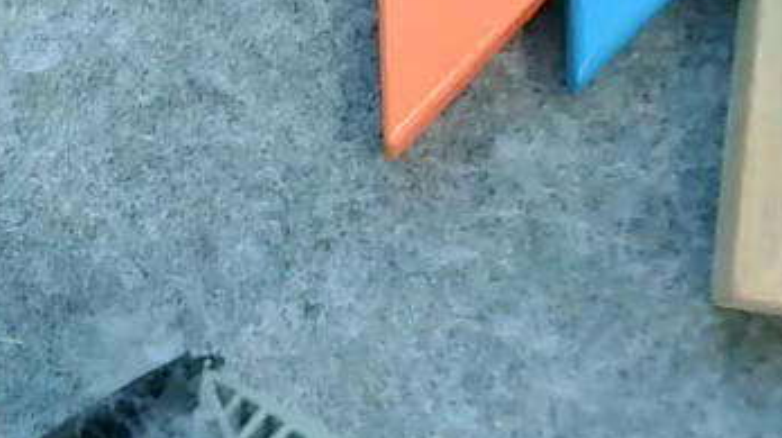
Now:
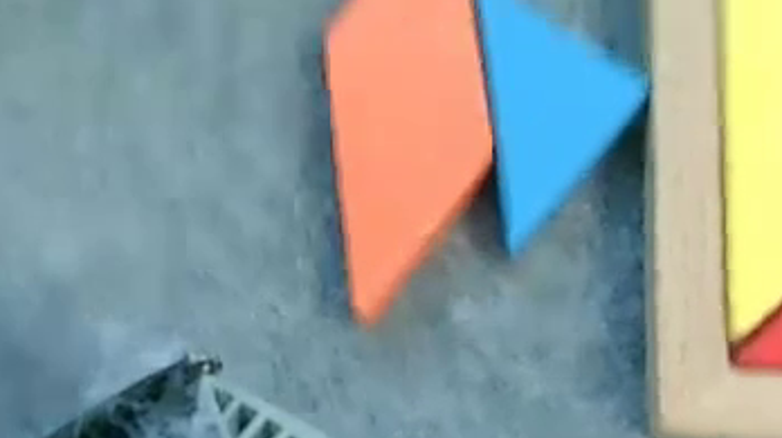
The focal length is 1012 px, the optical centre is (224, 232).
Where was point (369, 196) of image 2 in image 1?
[415, 6]
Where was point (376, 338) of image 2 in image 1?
[404, 168]
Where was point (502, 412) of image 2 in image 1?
[542, 266]
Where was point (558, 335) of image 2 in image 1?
[616, 184]
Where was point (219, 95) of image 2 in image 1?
out of view
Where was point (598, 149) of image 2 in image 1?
out of view
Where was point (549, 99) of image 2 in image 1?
out of view
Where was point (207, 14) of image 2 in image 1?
out of view
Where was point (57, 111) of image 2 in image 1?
out of view
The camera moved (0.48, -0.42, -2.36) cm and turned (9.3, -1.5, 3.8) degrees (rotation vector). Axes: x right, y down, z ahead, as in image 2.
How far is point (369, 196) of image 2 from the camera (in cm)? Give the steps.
In image 1: (415, 6)
Lens distortion: small
With the camera's turn undone = (415, 6) rotated by (-9.3, 1.5, -3.8) degrees = (428, 160)
Disparity in x = 428 - 369 = 59 px
Pixels from centre = 428 - 224 = 204 px
Depth = (focal length · move right - pixels from centre · move ahead) / disparity = (1012 · 0.48 - 204 · (-2.36)) / 59 = (485.76 - (-481.44)) / 59 = 967.2 / 59 = 16.4 cm
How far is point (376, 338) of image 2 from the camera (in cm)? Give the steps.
In image 1: (404, 168)
Lens distortion: small
With the camera's turn undone = (404, 168) rotated by (-9.3, 1.5, -3.8) degrees = (433, 320)
Disparity in x = 433 - 376 = 57 px
Pixels from centre = 433 - 224 = 209 px
Depth = (focal length · move right - pixels from centre · move ahead) / disparity = (1012 · 0.48 - 209 · (-2.36)) / 57 = (485.76 - (-493.24)) / 57 = 979 / 57 = 17.2 cm
